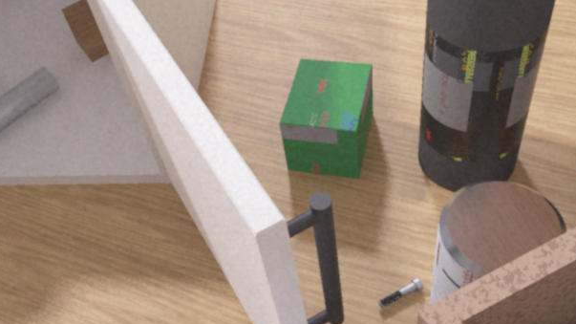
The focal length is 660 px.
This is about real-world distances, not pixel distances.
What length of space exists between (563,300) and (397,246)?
0.592ft

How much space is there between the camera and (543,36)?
1.377ft

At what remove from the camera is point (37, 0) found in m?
0.741

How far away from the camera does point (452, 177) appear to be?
51.9cm

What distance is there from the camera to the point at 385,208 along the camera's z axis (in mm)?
529

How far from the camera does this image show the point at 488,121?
46.2cm

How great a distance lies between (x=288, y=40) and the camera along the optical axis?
66.5cm

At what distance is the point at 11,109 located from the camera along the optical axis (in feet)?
1.982

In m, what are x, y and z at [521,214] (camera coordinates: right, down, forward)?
(0.127, 0.029, 0.372)

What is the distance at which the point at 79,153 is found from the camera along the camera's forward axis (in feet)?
1.921

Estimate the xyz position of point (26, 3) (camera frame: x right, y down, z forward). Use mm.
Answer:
(-302, -183, 740)

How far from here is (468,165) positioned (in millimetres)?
502

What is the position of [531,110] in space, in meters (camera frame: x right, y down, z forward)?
(0.205, -0.044, 0.574)
